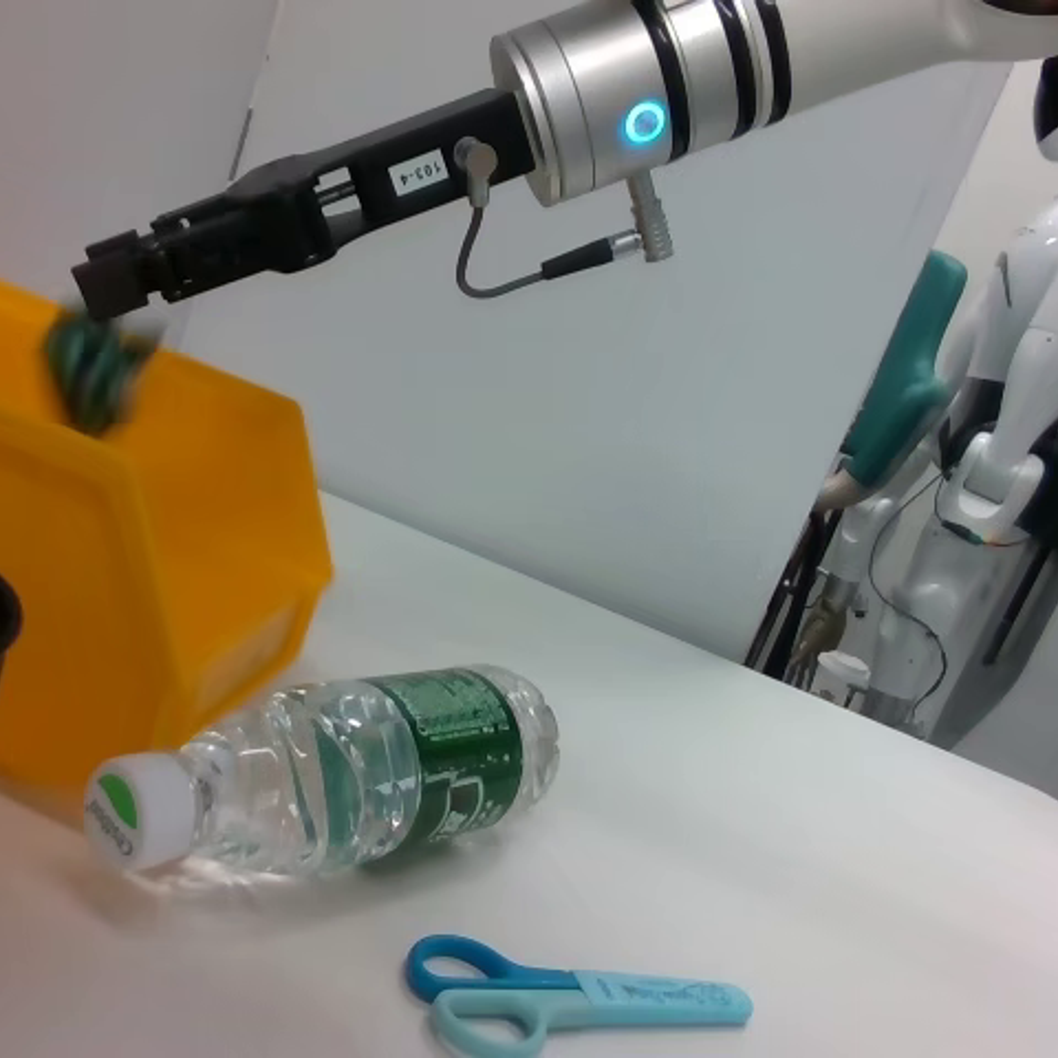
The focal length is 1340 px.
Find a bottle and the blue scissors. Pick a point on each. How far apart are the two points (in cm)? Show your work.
Bottle: at (340, 774), depth ≈ 41.7 cm
Blue scissors: at (569, 1012), depth ≈ 40.7 cm
Gap in the image plane ≈ 9.9 cm
Depth gap = 41.7 - 40.7 = 1.0 cm
Straight-line distance = sqrt(gap in the image plane^2 + depth gap^2) = sqrt(9.9^2 + 1.0^2) = 10.0 cm
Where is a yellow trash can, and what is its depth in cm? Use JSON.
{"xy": [208, 574], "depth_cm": 52.3}
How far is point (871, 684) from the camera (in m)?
1.824
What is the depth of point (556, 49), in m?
0.433
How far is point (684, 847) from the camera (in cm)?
55.2
